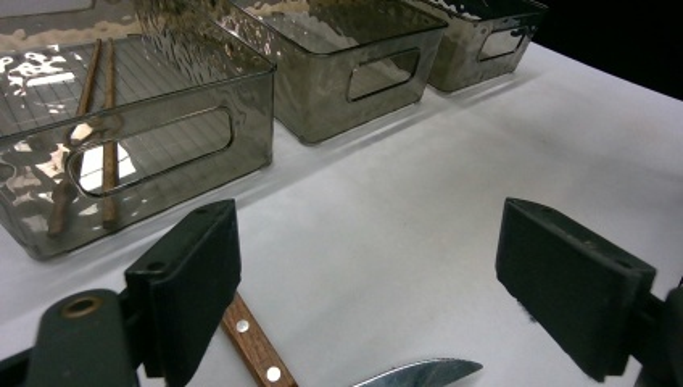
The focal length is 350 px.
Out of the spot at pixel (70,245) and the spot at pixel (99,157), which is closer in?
spot at pixel (70,245)
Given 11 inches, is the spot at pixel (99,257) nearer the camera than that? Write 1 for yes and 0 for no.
1
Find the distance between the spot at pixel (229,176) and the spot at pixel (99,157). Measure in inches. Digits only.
3.4
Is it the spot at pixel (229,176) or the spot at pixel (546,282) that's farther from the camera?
spot at pixel (229,176)
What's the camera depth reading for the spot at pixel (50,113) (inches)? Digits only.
10.6
